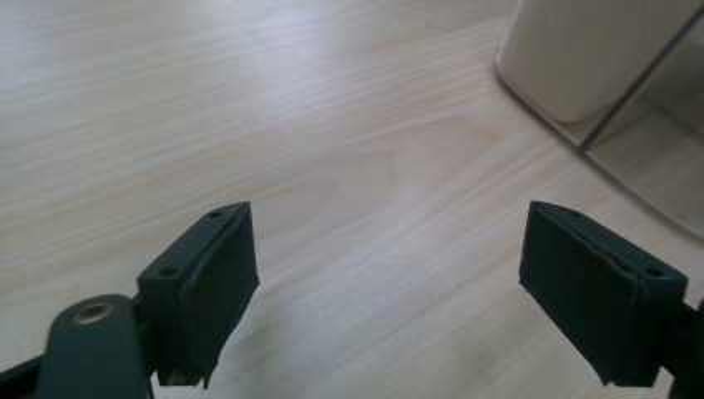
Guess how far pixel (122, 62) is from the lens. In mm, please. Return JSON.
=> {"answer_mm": 183}
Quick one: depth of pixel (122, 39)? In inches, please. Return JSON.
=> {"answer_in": 7.6}
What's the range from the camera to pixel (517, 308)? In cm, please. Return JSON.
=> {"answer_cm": 12.5}
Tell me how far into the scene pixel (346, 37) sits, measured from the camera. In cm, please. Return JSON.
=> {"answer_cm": 20.9}
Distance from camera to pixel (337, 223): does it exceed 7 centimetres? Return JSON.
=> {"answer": true}
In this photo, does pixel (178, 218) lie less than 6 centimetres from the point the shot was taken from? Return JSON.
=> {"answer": false}
